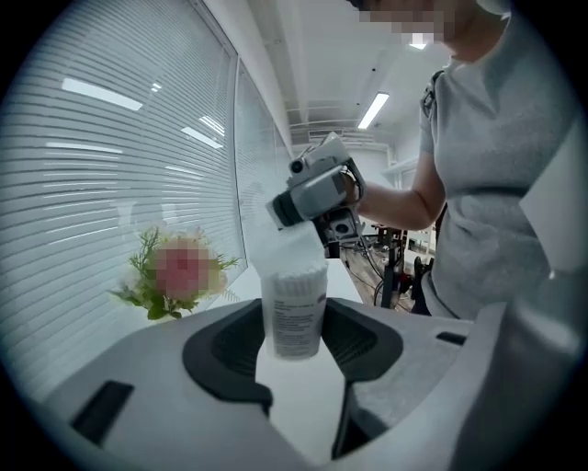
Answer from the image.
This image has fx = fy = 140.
**Question:** Does the camera see the surface at <342, 276> at a greater distance than the cotton swab container at <295, 317>? Reply YES or NO.
**Answer:** YES

**Question:** Depth of the surface at <358, 266> from the viewer (mm)?
**Answer:** 2860 mm

**Question:** I'd like the distance from the camera to the surface at <200, 238>. Report lengths in mm.
**Answer:** 183 mm

**Question:** Can you tell how far the surface at <290, 221> is from the camera (mm)?
**Answer:** 97 mm

**Question:** The surface at <221, 248> is how far from the camera (mm)?
**Answer:** 626 mm

